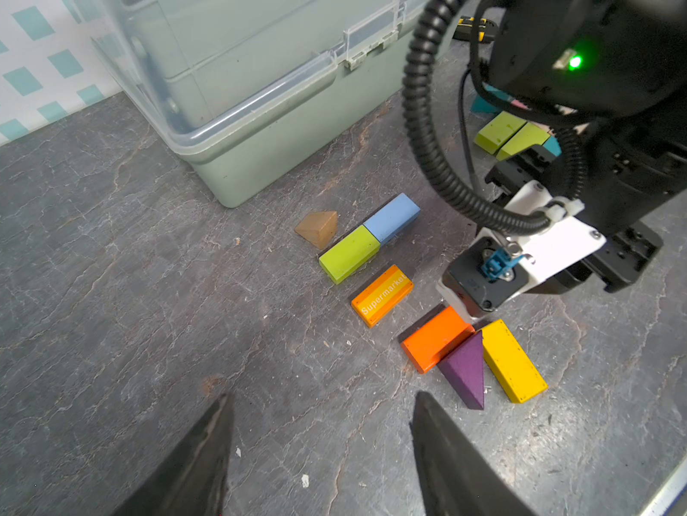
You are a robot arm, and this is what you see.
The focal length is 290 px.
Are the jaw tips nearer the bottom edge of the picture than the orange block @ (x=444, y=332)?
yes
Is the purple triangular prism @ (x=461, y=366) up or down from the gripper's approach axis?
down
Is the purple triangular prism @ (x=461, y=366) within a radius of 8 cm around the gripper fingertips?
no
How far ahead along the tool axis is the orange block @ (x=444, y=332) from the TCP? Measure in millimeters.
roughly 138 mm
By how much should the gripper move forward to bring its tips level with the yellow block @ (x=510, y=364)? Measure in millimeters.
roughly 115 mm
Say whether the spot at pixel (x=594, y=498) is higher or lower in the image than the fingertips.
lower
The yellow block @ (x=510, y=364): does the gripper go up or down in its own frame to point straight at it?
down
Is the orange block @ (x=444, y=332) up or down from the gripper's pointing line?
down
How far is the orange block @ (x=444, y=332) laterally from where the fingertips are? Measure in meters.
right by 0.111 m
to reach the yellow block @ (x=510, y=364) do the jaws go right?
yes
